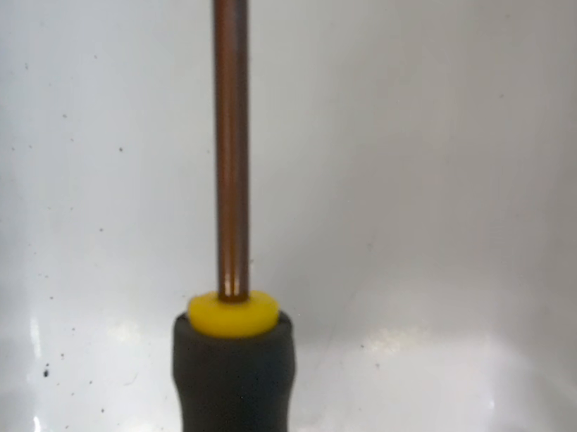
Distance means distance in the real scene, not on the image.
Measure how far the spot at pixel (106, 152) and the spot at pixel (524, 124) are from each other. approximately 0.106 m
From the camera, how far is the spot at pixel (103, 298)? approximately 0.131 m
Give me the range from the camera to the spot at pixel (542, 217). approximately 0.123 m
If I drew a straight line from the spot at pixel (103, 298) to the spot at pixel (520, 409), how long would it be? approximately 0.119 m
